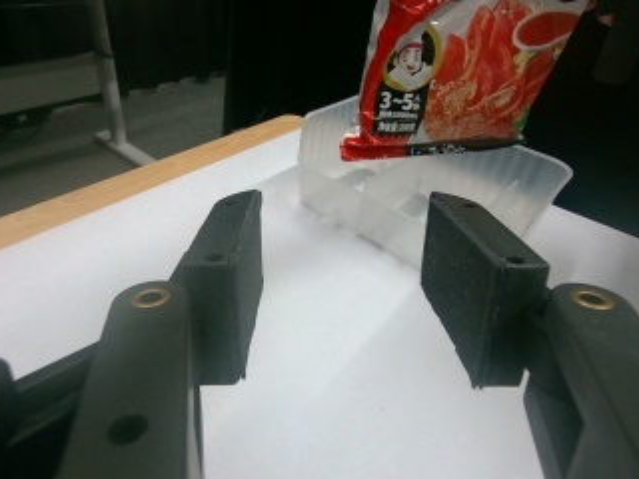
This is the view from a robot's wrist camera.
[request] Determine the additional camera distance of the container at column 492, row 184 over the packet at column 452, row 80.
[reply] Approx. 18.1cm
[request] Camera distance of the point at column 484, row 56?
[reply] Approx. 27.2cm
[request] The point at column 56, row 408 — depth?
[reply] Approx. 6.4cm
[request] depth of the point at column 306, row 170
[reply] Approx. 43.7cm
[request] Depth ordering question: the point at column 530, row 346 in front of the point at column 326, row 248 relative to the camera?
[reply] Yes
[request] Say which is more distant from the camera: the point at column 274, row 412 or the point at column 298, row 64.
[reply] The point at column 298, row 64
